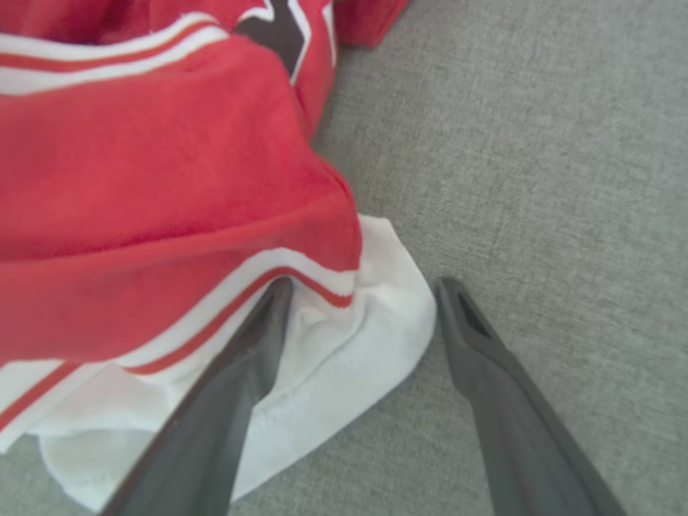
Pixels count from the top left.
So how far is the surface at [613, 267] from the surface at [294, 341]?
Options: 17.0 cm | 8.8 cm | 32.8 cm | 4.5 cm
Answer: 8.8 cm
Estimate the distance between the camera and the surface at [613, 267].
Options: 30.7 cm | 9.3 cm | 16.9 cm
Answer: 9.3 cm
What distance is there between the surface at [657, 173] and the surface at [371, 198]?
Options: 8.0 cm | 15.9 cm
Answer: 8.0 cm
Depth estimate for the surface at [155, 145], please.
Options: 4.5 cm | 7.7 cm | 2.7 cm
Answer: 7.7 cm
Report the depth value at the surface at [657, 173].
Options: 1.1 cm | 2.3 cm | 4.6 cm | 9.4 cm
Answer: 9.4 cm
